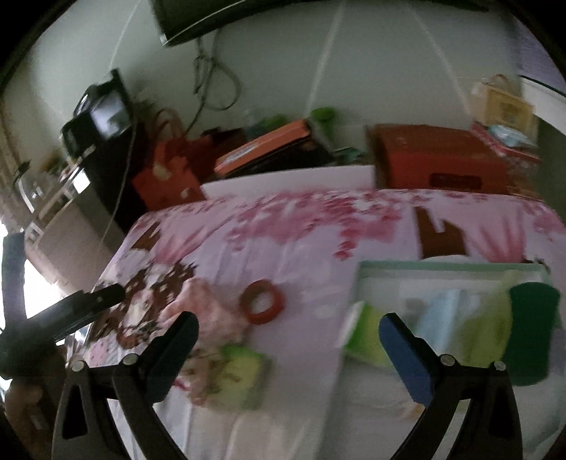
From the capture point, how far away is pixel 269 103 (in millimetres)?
587

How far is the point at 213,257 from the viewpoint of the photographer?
0.36 meters

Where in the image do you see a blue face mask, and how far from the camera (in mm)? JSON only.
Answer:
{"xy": [439, 314], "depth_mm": 147}

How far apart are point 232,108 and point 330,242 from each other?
2.020ft

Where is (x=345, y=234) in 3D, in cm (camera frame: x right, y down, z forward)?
(8.8, -2.3, 31.8)

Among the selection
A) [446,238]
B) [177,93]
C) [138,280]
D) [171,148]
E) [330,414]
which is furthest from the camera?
[177,93]

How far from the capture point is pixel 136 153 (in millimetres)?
568

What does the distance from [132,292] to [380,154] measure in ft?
2.10

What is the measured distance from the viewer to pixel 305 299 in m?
0.26

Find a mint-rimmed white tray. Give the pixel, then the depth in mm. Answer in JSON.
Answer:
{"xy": [449, 266], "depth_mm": 204}

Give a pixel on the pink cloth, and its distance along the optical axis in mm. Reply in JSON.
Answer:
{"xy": [209, 311], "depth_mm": 239}

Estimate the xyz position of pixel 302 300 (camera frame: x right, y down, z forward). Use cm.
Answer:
(1.9, 6.1, 26.2)

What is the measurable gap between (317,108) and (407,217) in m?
0.45

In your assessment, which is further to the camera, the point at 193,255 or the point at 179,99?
the point at 179,99

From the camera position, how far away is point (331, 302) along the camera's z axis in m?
0.25

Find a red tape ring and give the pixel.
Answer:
(263, 306)

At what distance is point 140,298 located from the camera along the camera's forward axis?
1.082ft

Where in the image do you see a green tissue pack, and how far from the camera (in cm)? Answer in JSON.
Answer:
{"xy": [364, 333], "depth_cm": 16.8}

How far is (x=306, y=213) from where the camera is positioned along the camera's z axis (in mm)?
377

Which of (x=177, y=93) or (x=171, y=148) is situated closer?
(x=171, y=148)

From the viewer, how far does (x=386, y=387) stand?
16.2 centimetres

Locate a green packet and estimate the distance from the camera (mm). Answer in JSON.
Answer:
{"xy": [244, 375], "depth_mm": 186}

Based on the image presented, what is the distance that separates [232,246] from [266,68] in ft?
1.88
